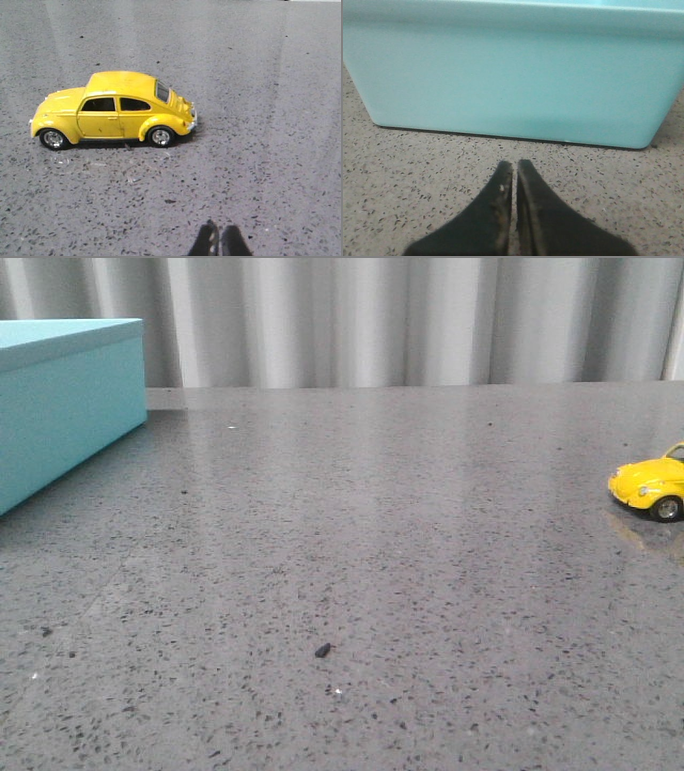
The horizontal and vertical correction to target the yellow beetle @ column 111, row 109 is seven centimetres left and two centimetres up.
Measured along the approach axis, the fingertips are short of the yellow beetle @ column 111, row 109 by eleven centimetres.
